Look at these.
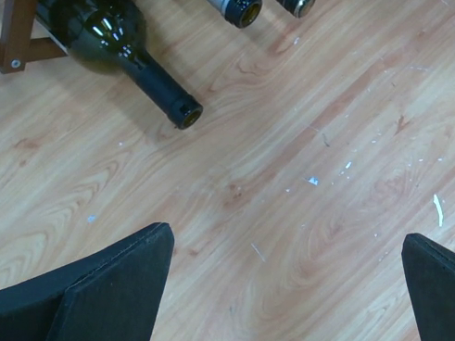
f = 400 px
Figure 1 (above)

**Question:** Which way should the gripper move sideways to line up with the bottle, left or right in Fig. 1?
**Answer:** left

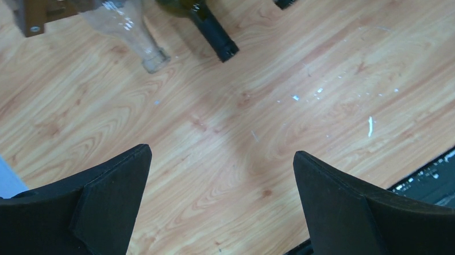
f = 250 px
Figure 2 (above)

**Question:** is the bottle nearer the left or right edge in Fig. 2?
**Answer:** left

